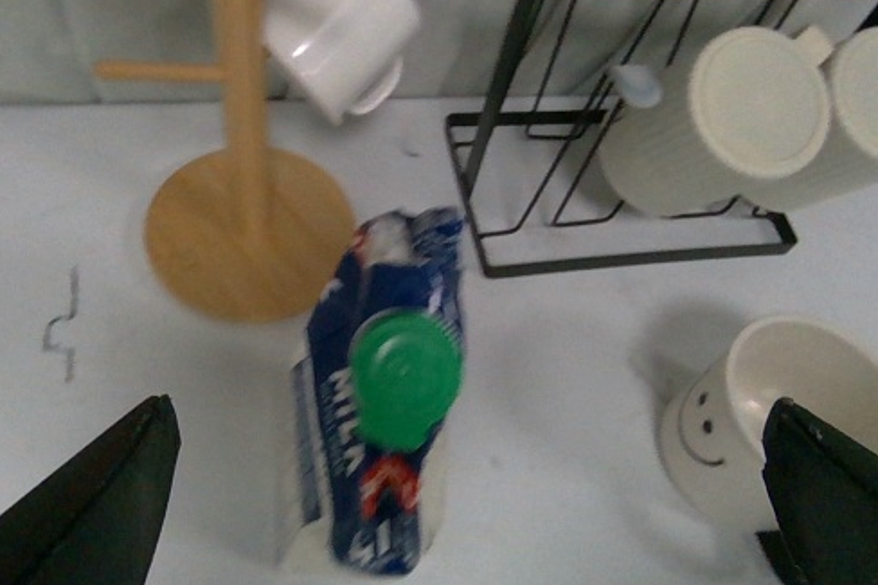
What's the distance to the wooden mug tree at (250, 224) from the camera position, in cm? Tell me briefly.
41.0 cm, roughly.
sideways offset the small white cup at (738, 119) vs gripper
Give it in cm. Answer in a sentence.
It's 15.0 cm right.
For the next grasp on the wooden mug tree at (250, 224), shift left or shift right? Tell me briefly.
Going by the photo, left.
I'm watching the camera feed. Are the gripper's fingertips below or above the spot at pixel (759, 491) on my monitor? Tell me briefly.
The gripper's fingertips appear above the spot at pixel (759, 491) in the photo.
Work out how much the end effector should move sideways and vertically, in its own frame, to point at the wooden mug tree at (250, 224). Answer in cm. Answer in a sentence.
It's 8.9 cm left and 12.2 cm down in the gripper's frame.
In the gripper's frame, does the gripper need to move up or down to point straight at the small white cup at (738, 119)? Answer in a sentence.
Move the gripper down.
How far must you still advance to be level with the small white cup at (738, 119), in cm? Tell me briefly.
About 23.5 cm along the axis.
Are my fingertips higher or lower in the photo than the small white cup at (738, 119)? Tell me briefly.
The fingertips are lower in the photo.
